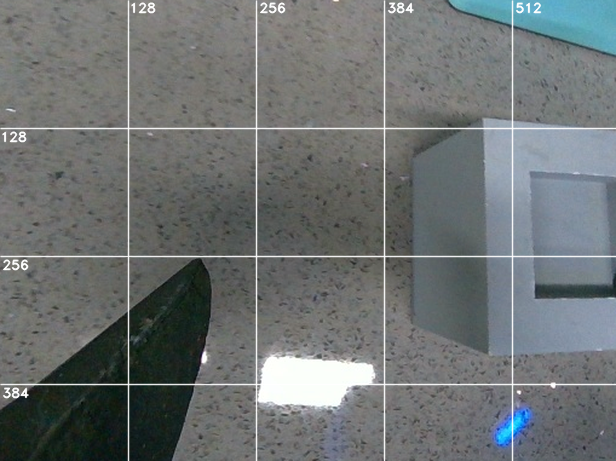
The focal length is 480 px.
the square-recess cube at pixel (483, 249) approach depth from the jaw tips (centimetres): 6.7
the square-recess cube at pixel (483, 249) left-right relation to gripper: right
